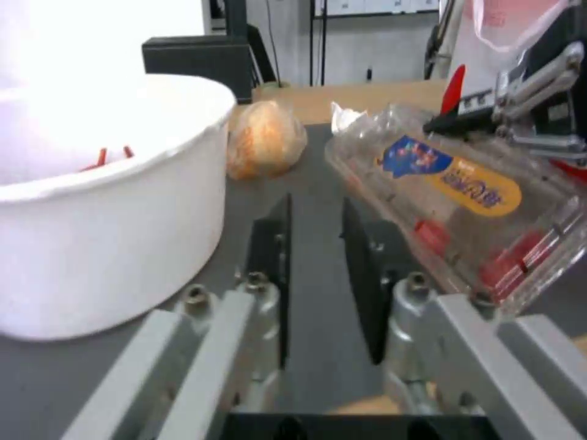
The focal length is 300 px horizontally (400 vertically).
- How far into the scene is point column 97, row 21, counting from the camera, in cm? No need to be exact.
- 63 cm
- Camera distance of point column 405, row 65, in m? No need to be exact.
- 3.32 m
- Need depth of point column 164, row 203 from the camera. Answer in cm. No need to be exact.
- 18 cm
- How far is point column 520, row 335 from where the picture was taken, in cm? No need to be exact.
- 7 cm
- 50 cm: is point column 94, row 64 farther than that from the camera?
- yes
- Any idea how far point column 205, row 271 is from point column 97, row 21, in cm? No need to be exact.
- 63 cm
